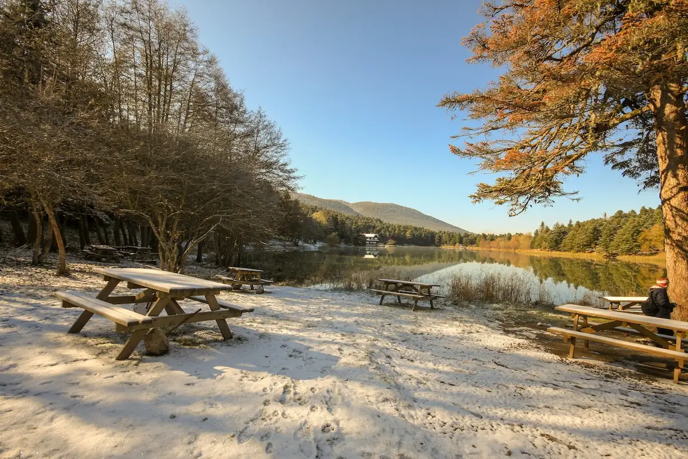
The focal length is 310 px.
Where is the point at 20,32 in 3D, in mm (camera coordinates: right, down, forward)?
(-7636, -4633, 7230)

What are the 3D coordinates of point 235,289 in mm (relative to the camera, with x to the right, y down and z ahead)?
(-3171, 1758, 8992)

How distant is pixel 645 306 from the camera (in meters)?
5.55

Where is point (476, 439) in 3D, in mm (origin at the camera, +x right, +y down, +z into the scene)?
(1077, 1700, 2486)

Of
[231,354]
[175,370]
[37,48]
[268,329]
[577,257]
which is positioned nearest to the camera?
[175,370]

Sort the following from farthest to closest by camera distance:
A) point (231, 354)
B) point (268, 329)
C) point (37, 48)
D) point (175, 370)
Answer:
1. point (37, 48)
2. point (268, 329)
3. point (231, 354)
4. point (175, 370)

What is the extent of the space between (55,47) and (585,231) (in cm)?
7266

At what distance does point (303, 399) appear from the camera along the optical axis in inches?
109

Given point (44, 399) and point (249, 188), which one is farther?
point (249, 188)

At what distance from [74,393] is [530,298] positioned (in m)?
11.7

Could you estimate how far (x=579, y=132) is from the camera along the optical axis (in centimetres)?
607

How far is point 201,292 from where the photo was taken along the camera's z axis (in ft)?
11.8

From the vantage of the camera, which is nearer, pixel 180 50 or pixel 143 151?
pixel 143 151

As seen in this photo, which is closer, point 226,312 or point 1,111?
point 226,312

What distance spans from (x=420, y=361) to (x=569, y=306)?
3.33 metres

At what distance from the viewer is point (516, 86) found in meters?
6.36

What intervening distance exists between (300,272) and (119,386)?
16.5 meters

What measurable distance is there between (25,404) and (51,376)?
458mm

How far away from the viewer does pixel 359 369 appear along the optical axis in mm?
3539

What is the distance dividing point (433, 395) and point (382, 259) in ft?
111

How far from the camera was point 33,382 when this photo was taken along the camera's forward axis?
2531 millimetres

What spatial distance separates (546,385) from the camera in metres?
3.59

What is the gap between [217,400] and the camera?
8.49 feet
